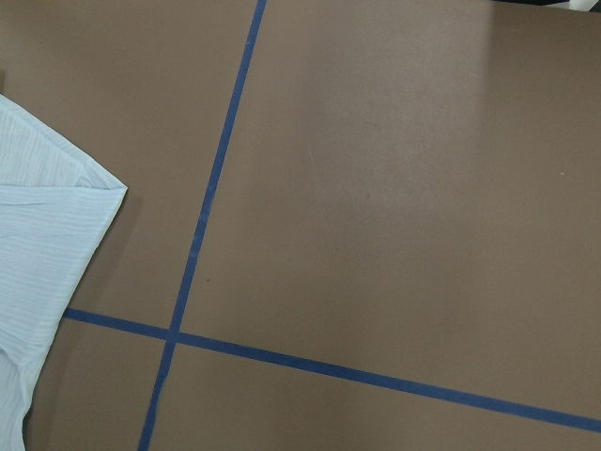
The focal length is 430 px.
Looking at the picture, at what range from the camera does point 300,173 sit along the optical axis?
434 mm

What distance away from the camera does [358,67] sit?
45.6cm

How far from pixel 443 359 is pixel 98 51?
1.599 feet

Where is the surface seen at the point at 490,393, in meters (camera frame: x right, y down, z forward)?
(0.162, 0.145, 0.371)

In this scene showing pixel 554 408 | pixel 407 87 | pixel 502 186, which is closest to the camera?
pixel 554 408

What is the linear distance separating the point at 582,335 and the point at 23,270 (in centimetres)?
52.9

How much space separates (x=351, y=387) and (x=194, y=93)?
1.104ft

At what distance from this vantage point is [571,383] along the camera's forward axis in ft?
1.205

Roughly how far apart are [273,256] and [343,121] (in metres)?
0.155

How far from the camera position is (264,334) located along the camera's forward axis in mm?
400

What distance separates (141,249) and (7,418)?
0.195 meters

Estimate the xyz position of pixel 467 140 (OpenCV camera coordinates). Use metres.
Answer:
(0.163, -0.082, 0.427)

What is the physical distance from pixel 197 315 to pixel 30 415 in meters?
0.179

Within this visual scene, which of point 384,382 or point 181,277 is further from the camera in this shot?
point 181,277

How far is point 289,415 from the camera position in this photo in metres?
0.382

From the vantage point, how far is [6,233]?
450 mm

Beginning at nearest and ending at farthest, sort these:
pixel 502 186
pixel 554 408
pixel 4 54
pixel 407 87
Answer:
pixel 554 408
pixel 502 186
pixel 407 87
pixel 4 54

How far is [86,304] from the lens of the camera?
1.391ft

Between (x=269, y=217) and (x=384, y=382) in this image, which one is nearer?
(x=384, y=382)

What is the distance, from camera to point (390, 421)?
1.225ft

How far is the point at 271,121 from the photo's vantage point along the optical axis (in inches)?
17.74

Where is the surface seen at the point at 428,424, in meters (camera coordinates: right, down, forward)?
(0.108, 0.171, 0.370)

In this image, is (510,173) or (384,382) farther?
(510,173)
